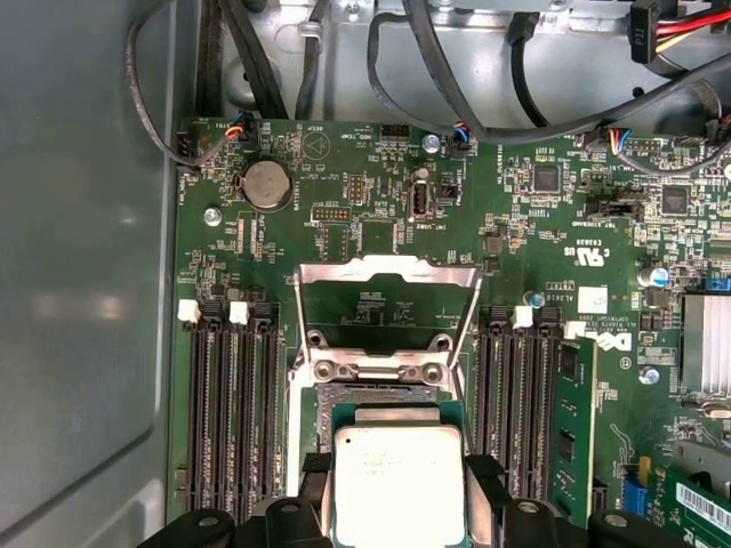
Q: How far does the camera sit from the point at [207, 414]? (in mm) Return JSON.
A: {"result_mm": 195}
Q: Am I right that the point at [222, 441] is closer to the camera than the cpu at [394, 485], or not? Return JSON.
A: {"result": false}
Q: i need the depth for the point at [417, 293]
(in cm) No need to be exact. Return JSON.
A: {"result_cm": 20}
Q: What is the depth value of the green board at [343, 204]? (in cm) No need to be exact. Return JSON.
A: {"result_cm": 20}
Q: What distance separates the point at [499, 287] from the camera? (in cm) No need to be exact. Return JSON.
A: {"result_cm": 20}
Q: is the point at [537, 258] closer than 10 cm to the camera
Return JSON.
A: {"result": false}
